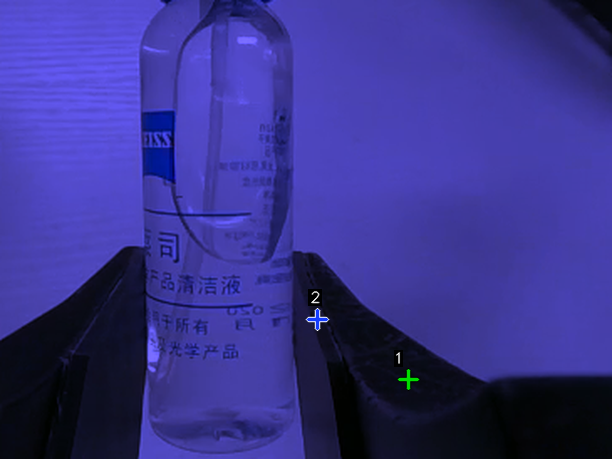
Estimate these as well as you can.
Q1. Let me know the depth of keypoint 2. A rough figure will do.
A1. About 103 millimeters

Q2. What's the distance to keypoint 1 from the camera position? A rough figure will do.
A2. About 78 millimeters

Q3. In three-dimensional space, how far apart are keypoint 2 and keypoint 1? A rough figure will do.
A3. About 27 millimeters

